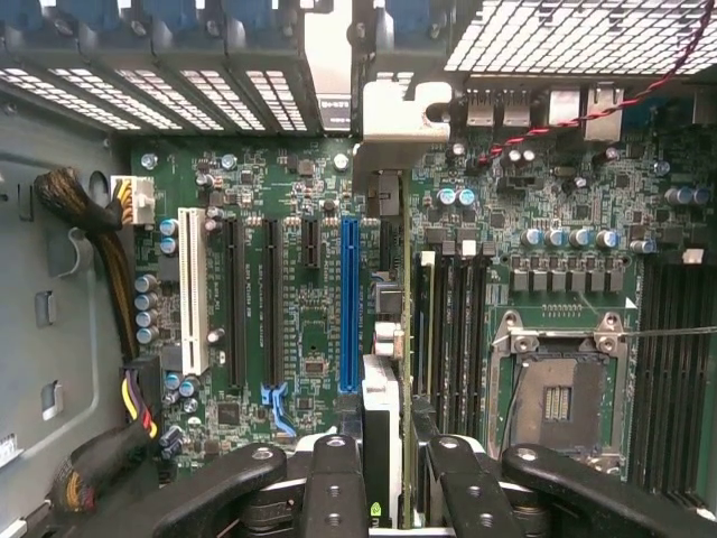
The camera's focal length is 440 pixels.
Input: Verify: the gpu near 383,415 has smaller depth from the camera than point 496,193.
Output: yes
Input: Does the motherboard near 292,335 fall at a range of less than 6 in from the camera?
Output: no
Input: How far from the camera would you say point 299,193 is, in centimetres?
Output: approximately 23.2 cm
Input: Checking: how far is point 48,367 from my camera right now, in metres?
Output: approximately 0.181 m
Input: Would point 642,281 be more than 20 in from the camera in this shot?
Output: no
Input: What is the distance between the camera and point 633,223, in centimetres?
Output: approximately 23.6 cm
